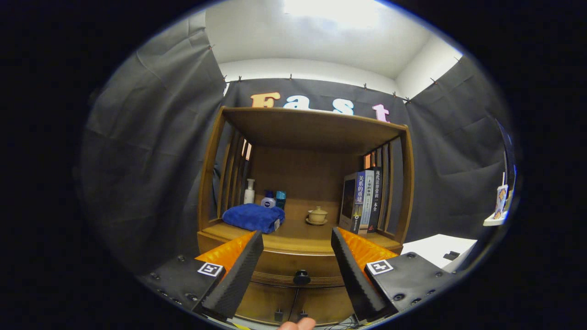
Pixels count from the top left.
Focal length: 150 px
> Depth estimate for the spot at (237, 85), please.
(a) 98.0 inches
(b) 53.7 inches
b
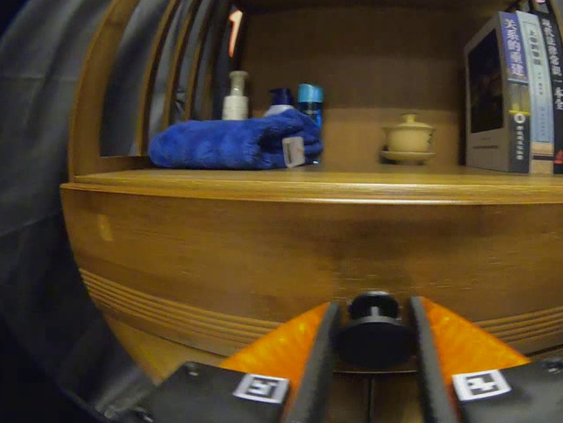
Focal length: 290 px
> Depth estimate for the spot at (477, 45), please.
(a) 38.8 inches
(b) 68.7 inches
(c) 12.4 inches
(d) 22.0 inches
c
